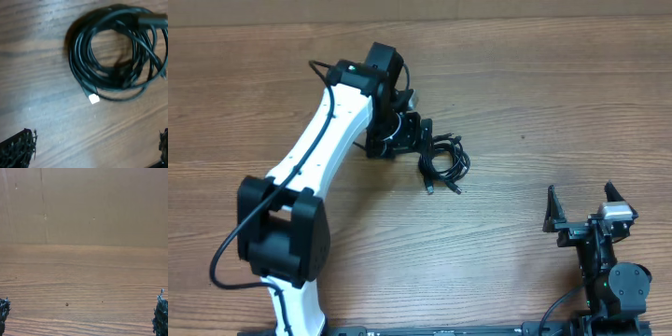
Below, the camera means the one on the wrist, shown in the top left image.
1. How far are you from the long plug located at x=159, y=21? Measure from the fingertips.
9.7 centimetres.
